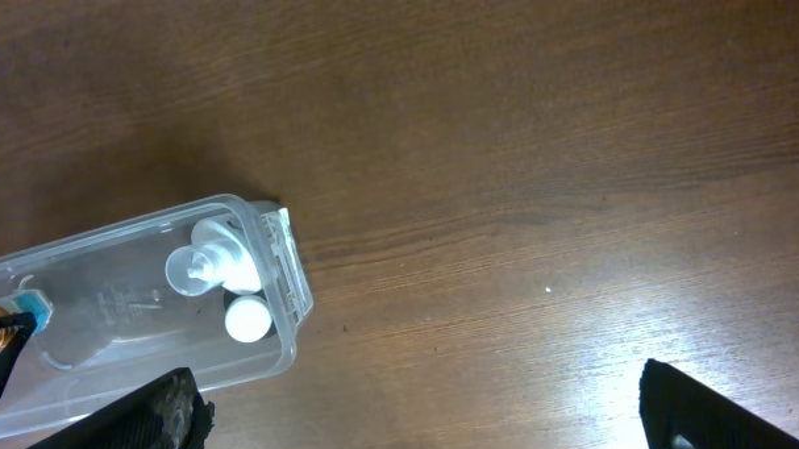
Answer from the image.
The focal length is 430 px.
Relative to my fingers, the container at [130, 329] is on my left.
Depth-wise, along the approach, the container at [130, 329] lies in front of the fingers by 10.5 in.
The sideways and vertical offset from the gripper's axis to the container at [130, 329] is 10.6 in left and 7.3 in down.
